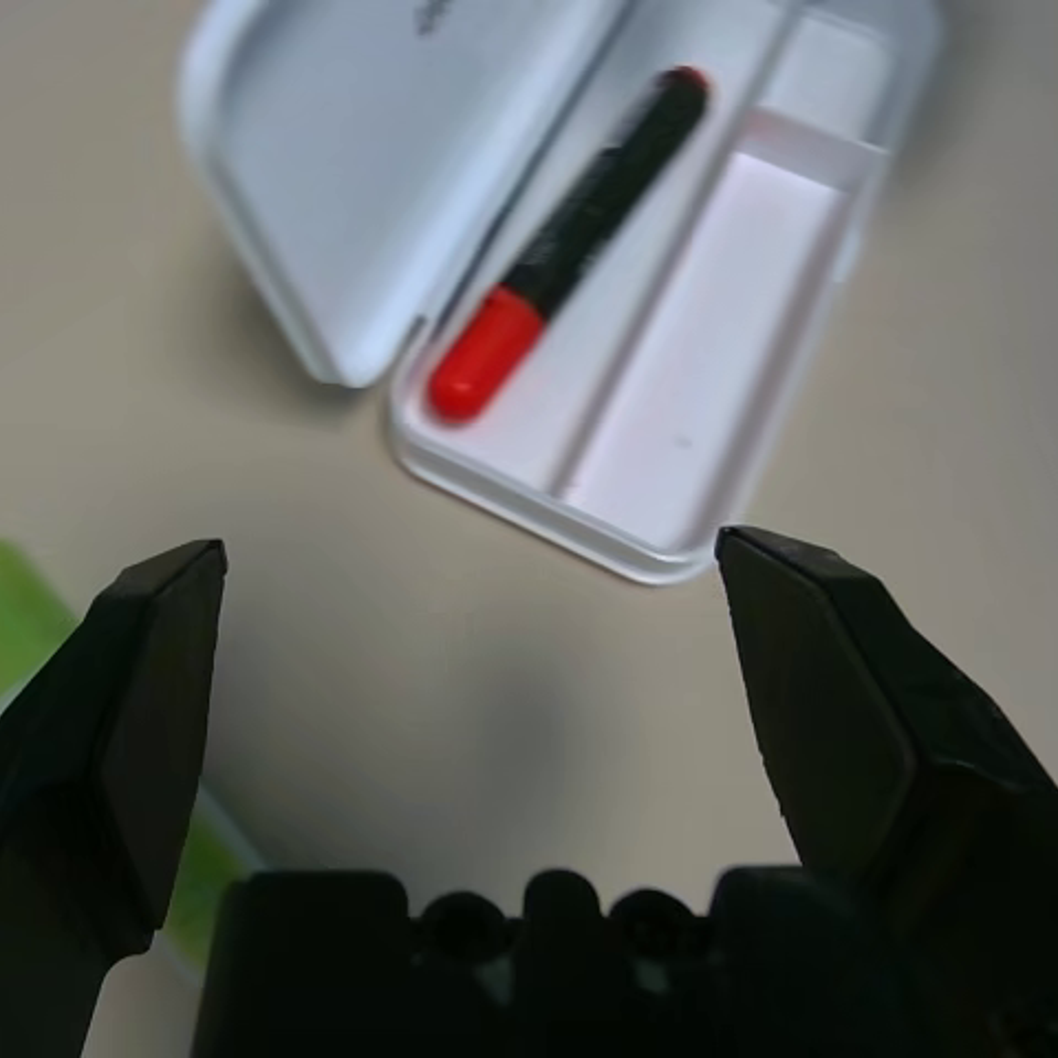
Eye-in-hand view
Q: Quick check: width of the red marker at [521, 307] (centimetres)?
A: 1.6
